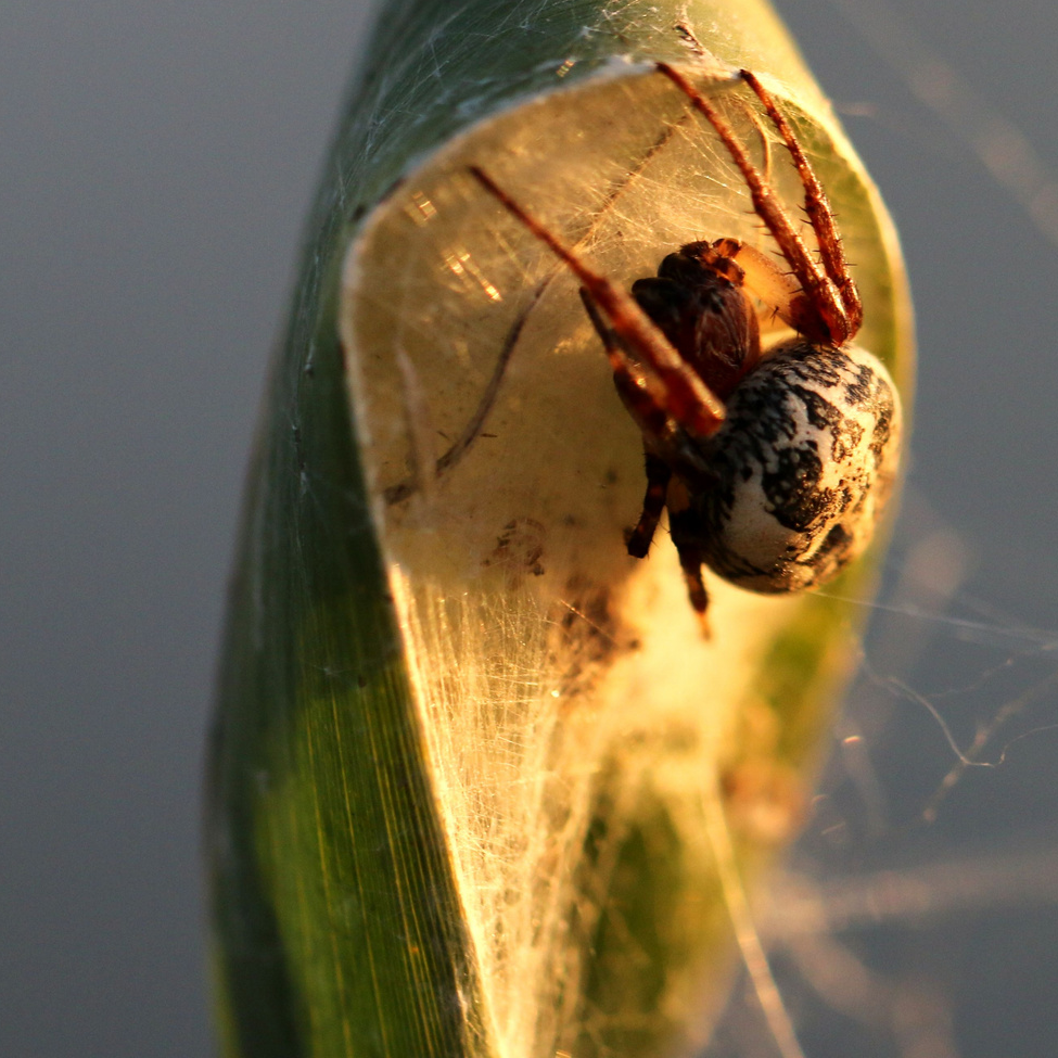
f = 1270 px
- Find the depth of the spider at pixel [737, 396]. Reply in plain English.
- Looking through the camera, the spider at pixel [737, 396] is about 37 millimetres away.
